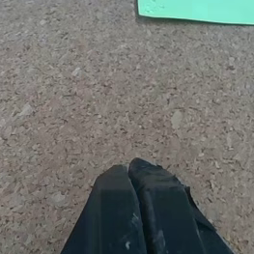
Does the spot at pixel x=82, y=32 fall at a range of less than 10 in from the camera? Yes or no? Yes.
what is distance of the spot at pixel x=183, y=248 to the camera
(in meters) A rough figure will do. 0.06 m.
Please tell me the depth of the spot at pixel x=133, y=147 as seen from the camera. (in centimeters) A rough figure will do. 12 cm.
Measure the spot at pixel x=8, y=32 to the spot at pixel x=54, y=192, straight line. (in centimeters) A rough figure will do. 8 cm.
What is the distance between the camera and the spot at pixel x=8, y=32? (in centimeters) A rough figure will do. 15 cm.
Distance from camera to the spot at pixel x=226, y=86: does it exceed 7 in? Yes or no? No.
